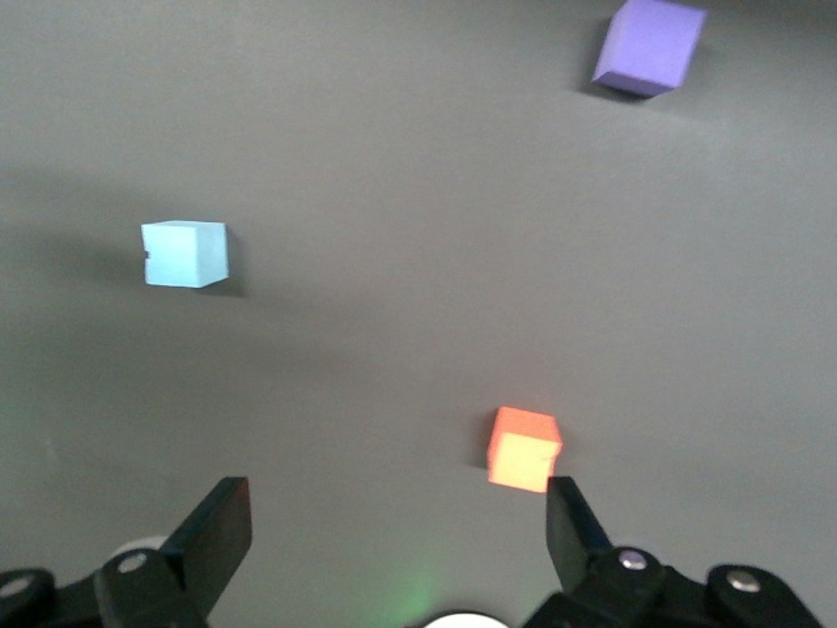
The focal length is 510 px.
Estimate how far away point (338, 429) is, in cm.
61.3
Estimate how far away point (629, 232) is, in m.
0.519
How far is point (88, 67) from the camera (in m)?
0.527
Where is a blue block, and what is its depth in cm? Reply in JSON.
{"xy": [185, 255], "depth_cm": 51.3}
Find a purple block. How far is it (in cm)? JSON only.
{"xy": [650, 45], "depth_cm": 42.2}
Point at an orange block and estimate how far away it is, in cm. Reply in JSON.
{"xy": [523, 449], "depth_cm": 52.8}
